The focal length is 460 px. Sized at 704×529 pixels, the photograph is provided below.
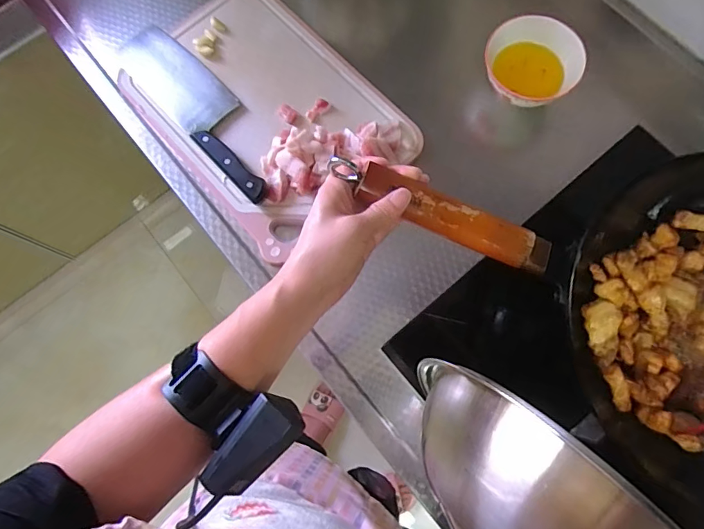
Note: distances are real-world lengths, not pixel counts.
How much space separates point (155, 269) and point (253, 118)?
0.934 meters

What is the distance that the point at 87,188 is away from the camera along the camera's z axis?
1.180 meters

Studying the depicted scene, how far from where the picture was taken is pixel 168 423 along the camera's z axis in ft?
0.952

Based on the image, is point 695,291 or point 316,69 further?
point 316,69

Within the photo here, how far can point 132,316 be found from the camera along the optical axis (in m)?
1.504

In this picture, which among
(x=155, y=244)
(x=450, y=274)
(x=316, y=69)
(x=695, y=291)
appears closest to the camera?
(x=695, y=291)

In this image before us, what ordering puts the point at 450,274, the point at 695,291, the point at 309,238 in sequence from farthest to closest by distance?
the point at 450,274 → the point at 695,291 → the point at 309,238

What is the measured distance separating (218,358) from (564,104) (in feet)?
1.807

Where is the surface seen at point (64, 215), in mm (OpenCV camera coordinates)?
(-733, -126, 1170)

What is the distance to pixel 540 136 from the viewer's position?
60.5cm

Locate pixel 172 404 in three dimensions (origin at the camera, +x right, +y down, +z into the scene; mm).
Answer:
(-114, 89, 295)

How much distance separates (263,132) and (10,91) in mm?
575

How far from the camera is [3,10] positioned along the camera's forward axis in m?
0.714

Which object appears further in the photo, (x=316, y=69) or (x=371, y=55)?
(x=371, y=55)

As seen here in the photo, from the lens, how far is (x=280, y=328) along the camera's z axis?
0.314 m

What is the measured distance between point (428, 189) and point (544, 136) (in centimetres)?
33.8

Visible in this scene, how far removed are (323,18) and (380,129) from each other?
0.778 ft

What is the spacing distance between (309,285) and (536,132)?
17.67 inches

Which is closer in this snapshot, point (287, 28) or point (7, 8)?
point (287, 28)

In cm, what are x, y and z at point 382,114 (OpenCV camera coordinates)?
(3.8, -19.1, 58.1)

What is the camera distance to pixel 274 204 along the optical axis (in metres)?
0.559

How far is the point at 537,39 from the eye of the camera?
1.789 ft

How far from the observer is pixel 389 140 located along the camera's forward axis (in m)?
0.563
